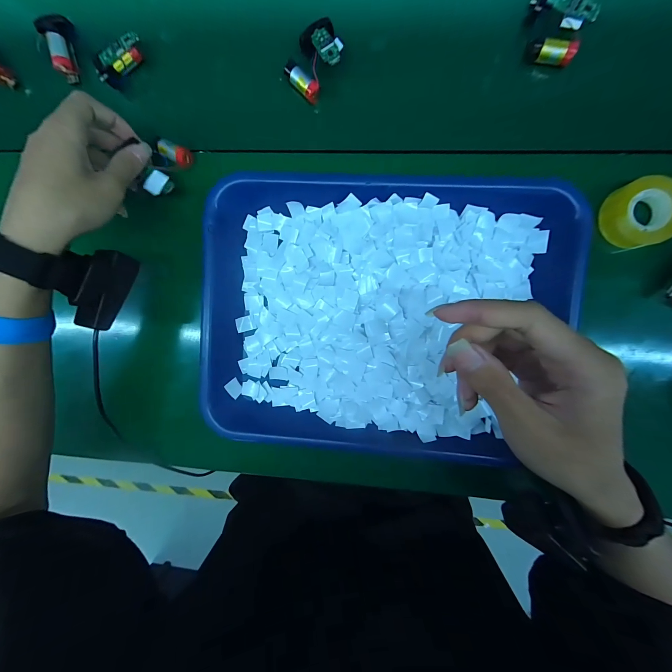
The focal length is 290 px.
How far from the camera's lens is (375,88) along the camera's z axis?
299 mm

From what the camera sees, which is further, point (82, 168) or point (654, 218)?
point (654, 218)

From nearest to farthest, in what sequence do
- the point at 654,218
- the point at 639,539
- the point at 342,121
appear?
the point at 639,539 → the point at 654,218 → the point at 342,121

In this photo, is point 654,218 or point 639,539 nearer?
point 639,539

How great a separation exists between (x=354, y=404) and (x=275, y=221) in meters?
0.200

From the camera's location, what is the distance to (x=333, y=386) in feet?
0.940

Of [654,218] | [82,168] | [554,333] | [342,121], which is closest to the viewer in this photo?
[554,333]

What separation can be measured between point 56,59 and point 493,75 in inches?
16.79

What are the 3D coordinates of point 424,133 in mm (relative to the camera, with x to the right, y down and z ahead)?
(96, -220, 312)

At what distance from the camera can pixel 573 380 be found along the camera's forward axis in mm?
139

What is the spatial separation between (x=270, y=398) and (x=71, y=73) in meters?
0.393

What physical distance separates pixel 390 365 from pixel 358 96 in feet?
0.941

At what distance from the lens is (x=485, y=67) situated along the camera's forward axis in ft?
0.883

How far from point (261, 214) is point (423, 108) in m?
0.203

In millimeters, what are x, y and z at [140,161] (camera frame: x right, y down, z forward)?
(-180, -161, 264)

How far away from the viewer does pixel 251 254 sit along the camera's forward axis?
296 millimetres

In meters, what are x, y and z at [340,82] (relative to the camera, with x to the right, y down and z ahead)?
(0.004, -0.265, 0.301)

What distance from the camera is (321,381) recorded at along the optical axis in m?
0.288

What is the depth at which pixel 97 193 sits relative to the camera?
0.228 meters

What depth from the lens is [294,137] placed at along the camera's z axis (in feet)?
1.100

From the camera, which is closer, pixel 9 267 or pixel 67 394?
pixel 9 267

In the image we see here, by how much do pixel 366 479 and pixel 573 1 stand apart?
18.56 inches

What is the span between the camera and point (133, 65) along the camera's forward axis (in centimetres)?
29.0
